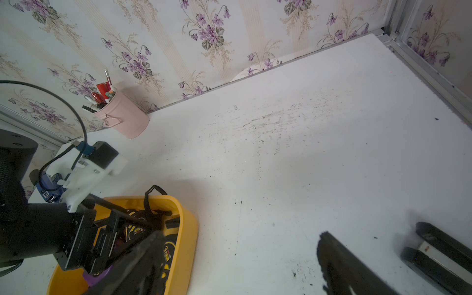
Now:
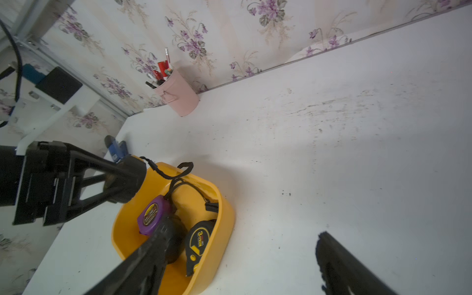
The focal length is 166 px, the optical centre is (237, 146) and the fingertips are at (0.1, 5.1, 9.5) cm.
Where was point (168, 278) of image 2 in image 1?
out of view
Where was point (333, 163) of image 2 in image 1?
[274, 169]
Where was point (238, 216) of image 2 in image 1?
[199, 231]
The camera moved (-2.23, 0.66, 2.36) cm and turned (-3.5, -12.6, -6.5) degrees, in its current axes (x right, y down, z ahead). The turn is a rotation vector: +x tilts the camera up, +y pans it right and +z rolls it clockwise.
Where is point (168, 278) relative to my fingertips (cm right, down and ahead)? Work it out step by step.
Match in image 1: out of view, so can't triangulate
Depth ≈ 26.8 cm
Right of the camera ≈ -11.2 cm
Down from the camera ≈ 20.0 cm
From the fingertips = (right, down, depth) - fingertips = (-11.2, 20.0, 26.8) - (0.1, 5.1, 9.5) = (-11.3, 14.9, 17.3) cm
Between the fingers? no
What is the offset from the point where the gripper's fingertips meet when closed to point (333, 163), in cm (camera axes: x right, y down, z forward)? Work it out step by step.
Match in image 1: (274, 169)
Lens distortion: small
With the camera's turn undone = (274, 169) rotated by (3.5, 12.6, 6.5) degrees = (312, 167)
Disparity in x = 312 - 333 = -21 px
Pixels from centre = 312 - 237 = 75 px
Depth = (focal length · move right - pixels from centre · move ahead) / disparity = (166 · (-2.23) - 75 · 2.36) / (-21) = (-370.18 - 177) / (-21) = -547.18 / (-21) = 26.1 cm
Right of the camera ≈ 15.2 cm
Down from the camera ≈ 2.5 cm
From the fingertips = (right, down, depth) - fingertips = (15.2, 2.5, 26.1) - (0.1, 5.1, 9.5) = (15.1, -2.6, 16.6) cm
Between the fingers? no
